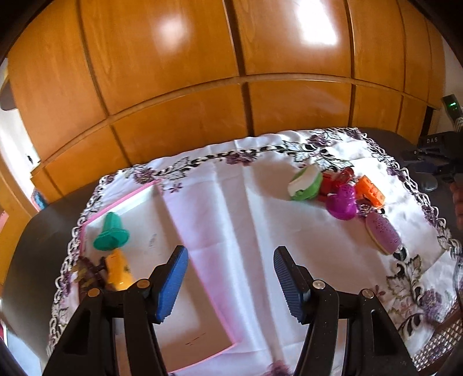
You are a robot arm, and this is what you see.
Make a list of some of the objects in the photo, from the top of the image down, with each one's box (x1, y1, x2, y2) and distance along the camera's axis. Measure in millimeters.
1. white floral tablecloth: [47, 128, 460, 376]; 289 mm
2. green and white toy: [288, 164, 323, 201]; 245 mm
3. red plastic toy: [332, 167, 354, 193]; 270 mm
4. red plastic toy: [317, 172, 333, 202]; 254 mm
5. white shallow box: [82, 183, 234, 376]; 152 mm
6. teal plastic toy: [93, 212, 130, 251]; 236 mm

